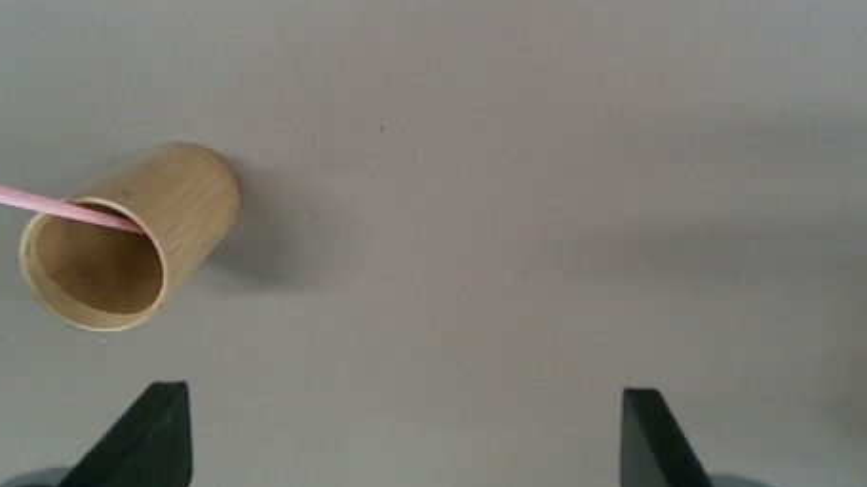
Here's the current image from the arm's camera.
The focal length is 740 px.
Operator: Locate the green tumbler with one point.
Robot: Not in this picture
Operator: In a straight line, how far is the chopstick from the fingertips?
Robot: 10.8 inches
